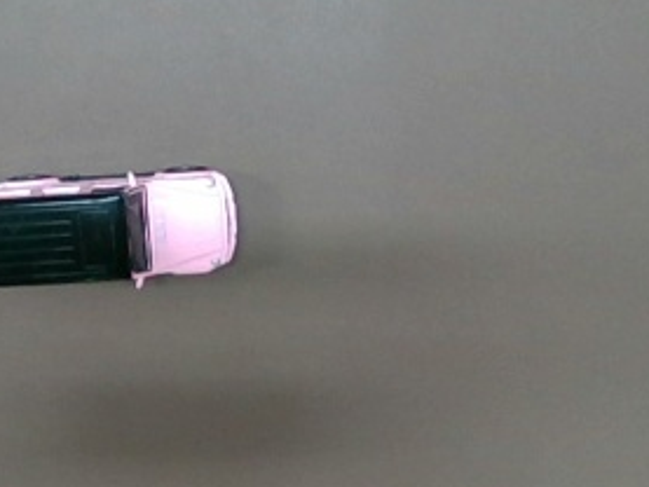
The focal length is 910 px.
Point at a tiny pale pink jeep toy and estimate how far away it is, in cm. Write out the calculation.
Location: (160, 223)
Edge pixels: (96, 176), (102, 279)
Size in the image = sqrt((102 - 96)**2 + (279 - 176)**2) = 103 px
Physical size ~ 5.1 cm
Depth = focal length * physical size / size in the image = 910 * 5.1 / 103 = 45.1 cm
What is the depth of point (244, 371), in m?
0.490
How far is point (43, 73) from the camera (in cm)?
46.2
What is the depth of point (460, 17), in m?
0.456
